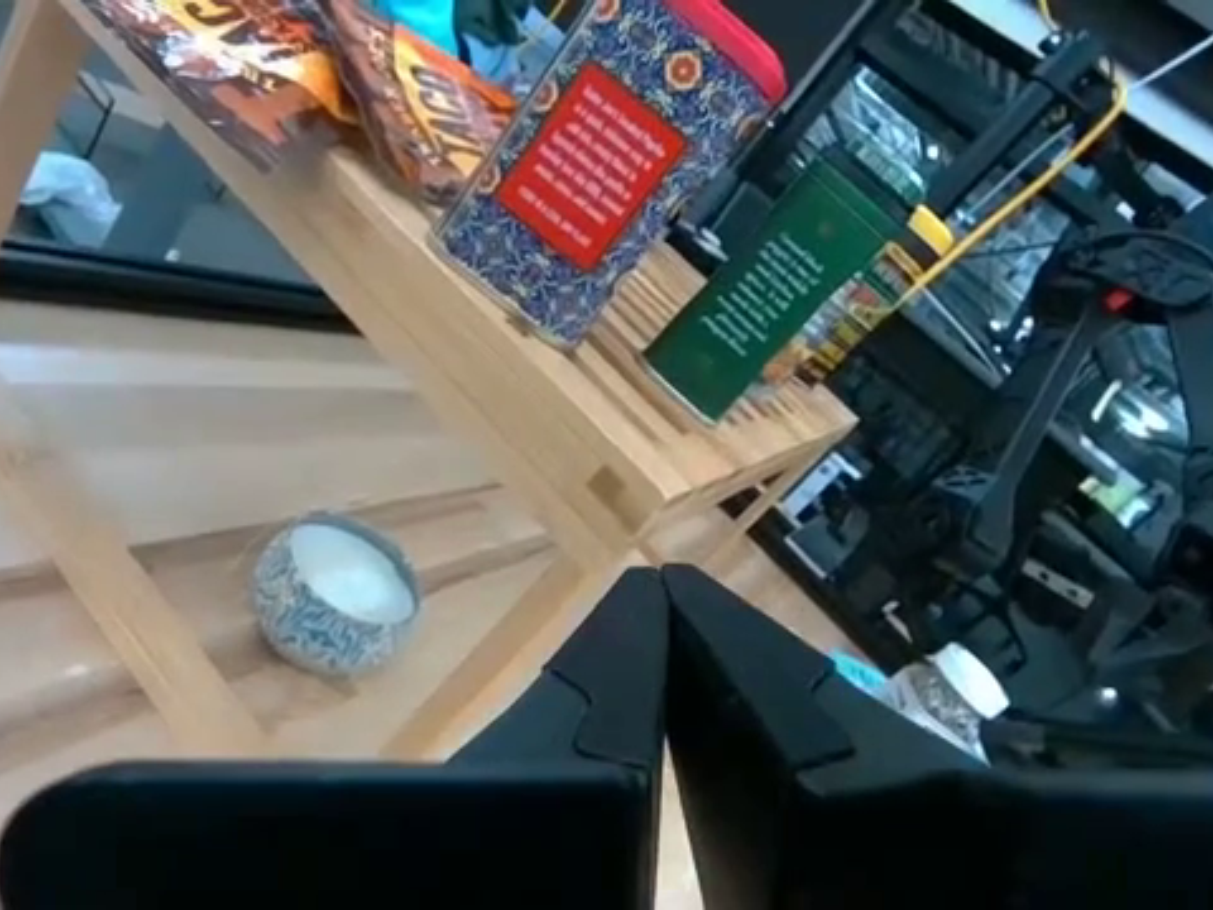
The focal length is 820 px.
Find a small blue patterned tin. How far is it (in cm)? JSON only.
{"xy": [638, 117], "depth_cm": 18.7}
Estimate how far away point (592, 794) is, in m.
0.035
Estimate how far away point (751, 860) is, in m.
0.067
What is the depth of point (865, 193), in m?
0.218
